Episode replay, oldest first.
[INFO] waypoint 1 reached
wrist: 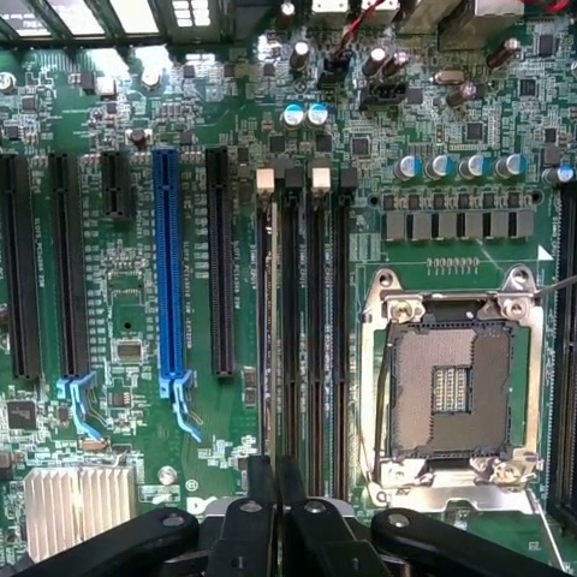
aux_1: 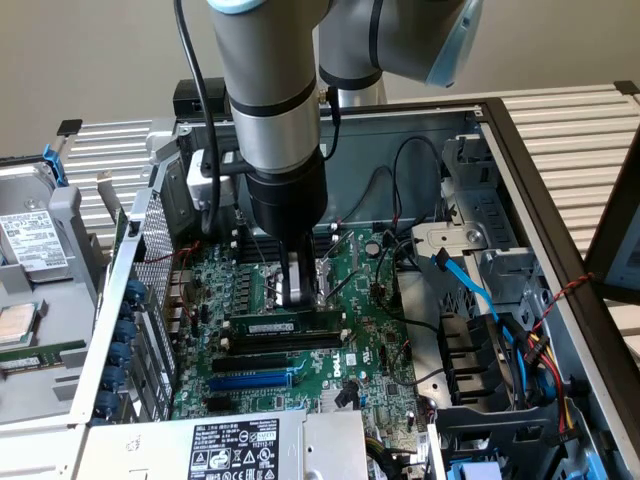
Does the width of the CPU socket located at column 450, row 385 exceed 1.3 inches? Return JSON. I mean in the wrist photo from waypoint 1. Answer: {"result": true}
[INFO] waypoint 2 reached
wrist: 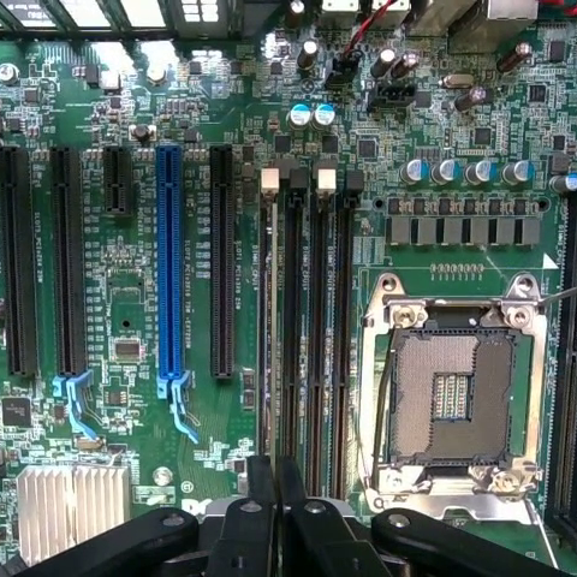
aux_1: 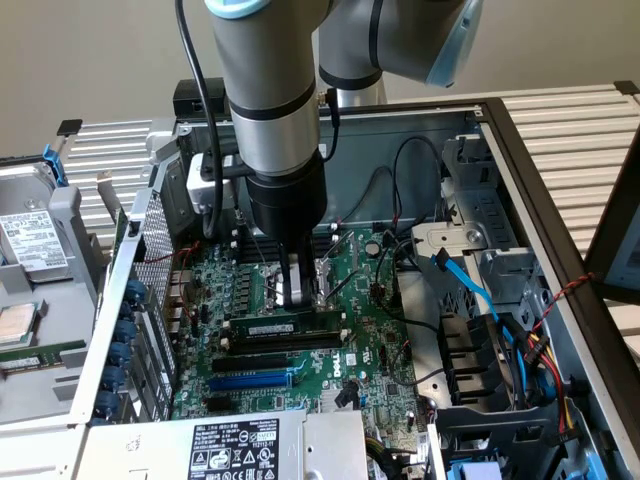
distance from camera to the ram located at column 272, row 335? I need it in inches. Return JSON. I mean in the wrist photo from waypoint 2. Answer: {"result_in": 7.6}
